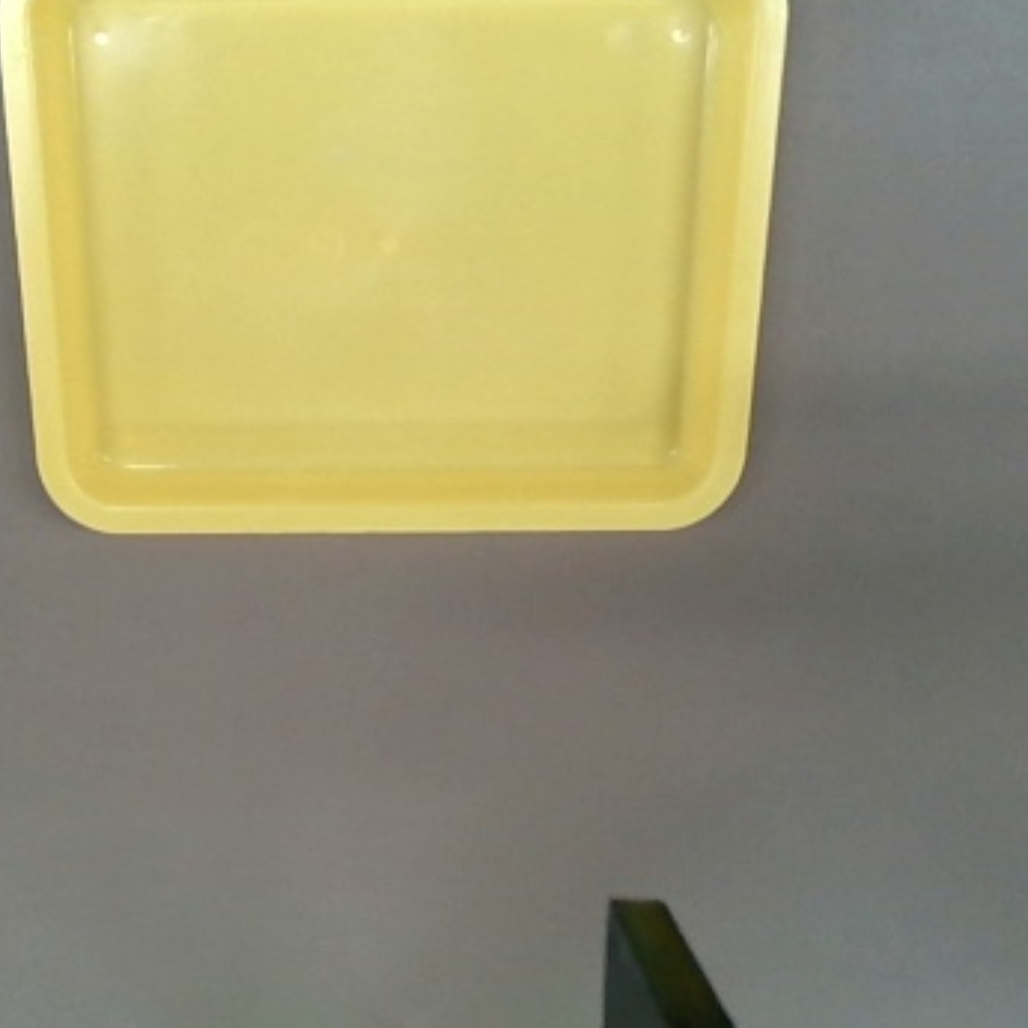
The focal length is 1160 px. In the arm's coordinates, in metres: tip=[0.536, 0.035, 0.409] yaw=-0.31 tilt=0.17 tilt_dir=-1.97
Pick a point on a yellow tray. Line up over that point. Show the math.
Yellow tray: at (394, 210)
Spot straight below the gripper: (333, 384)
Error right in the picture ≈ 0.029 m
Error up in the picture ≈ 0.082 m
Picture right, in the arm's axes = (cos(yaw), sin(yaw)) = (cos(-0.31), sin(-0.31)) = (0.952, -0.305)
Picture up, in the arm's axes = (-sin(yaw), cos(yaw)) = (0.305, 0.952)
Move = error right × picture right + error up × picture up = 0.029 × (0.952, -0.305) + 0.082 × (0.305, 0.952) = (0.053, 0.069) m
Target = tip + move = (0.536, 0.035) + (0.053, 0.069) = (0.589, 0.104) m
Distance to move = √(0.053² + 0.069²) = 0.087 m
Already lined up (within 0.02 m)? 0.087 ≥ 0.02, so no
